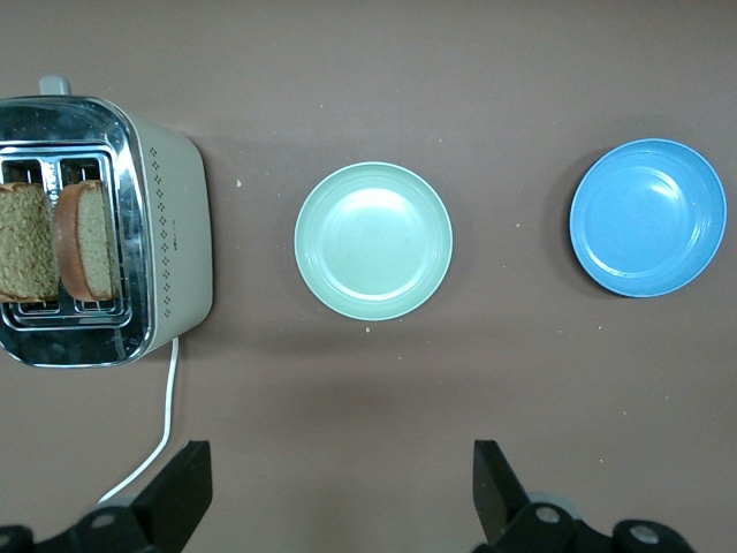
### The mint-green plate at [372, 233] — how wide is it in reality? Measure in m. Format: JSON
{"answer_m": 0.197}

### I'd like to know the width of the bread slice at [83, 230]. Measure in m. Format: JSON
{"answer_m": 0.045}

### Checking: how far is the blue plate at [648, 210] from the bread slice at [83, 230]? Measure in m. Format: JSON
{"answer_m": 0.627}

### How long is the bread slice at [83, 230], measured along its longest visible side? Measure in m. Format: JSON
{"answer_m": 0.098}

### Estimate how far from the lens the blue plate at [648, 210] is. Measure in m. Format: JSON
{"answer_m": 0.566}

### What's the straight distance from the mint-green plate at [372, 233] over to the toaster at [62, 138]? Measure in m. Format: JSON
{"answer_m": 0.336}

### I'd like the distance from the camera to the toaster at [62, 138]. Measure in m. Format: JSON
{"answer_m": 0.388}

